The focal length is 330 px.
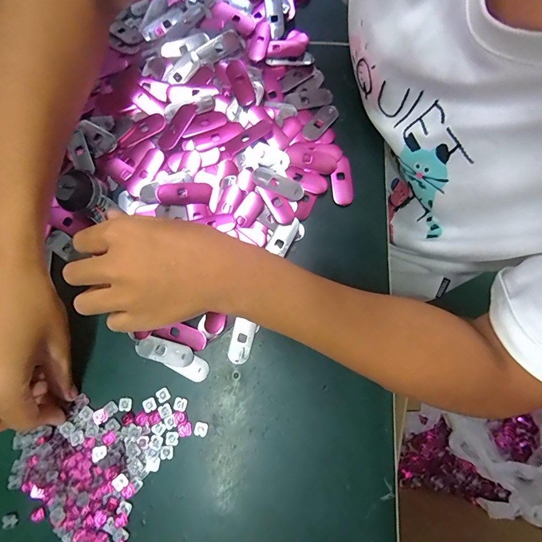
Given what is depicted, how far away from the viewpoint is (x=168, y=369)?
278 mm

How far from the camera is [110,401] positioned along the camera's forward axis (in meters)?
0.271

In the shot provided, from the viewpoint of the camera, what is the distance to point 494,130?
21.4 cm

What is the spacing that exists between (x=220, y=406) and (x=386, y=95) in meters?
0.296

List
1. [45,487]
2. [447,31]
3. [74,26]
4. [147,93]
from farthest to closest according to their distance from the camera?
[147,93] → [45,487] → [74,26] → [447,31]

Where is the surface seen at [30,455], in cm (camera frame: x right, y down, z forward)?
(-19.2, 14.7, 26.1)

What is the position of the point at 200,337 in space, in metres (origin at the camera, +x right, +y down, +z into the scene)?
(-0.060, 0.057, 0.281)

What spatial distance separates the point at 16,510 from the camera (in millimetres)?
257

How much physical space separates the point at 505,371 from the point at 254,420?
194mm

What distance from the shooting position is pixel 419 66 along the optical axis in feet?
0.749

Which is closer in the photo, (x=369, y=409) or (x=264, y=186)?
(x=369, y=409)

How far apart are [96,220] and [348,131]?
253mm

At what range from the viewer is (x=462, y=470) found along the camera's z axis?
35.25 inches

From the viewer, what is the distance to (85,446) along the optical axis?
0.261 m

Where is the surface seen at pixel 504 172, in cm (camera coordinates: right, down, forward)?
(16.0, -6.7, 22.4)

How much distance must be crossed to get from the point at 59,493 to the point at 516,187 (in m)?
0.405

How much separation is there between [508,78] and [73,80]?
29.0 cm

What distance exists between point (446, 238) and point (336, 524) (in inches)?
10.18

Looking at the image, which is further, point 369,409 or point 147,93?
point 147,93

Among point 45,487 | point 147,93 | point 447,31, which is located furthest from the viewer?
point 147,93

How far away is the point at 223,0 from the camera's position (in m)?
0.339

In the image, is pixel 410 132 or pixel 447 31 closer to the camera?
pixel 447 31

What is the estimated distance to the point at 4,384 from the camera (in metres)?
0.199
